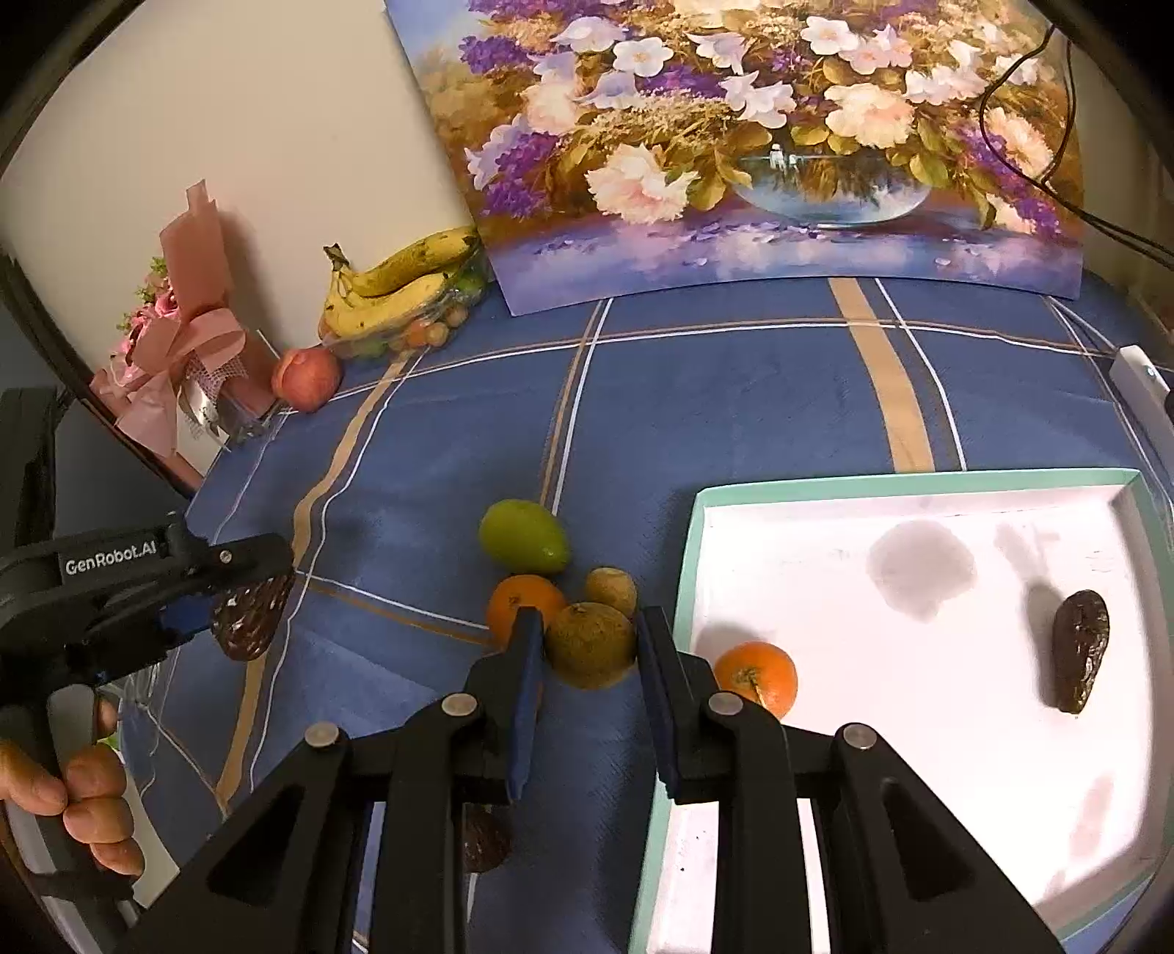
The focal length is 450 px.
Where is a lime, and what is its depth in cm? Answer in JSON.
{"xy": [523, 536], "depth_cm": 22.0}
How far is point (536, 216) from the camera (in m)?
0.33
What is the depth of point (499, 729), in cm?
7.2
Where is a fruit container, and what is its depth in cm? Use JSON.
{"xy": [412, 337], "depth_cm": 43.0}
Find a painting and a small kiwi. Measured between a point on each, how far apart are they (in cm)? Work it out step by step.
Painting: at (734, 147), depth ≈ 24.6 cm
Small kiwi: at (611, 589), depth ≈ 20.2 cm
Difference in the image plane ≈ 32.3 cm
Depth difference = 24.6 − 20.2 = 4.4 cm
Distance = √(difference in the image plane² + depth difference²) = √(32.3² + 4.4²) = 32.6 cm
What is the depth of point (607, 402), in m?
0.29
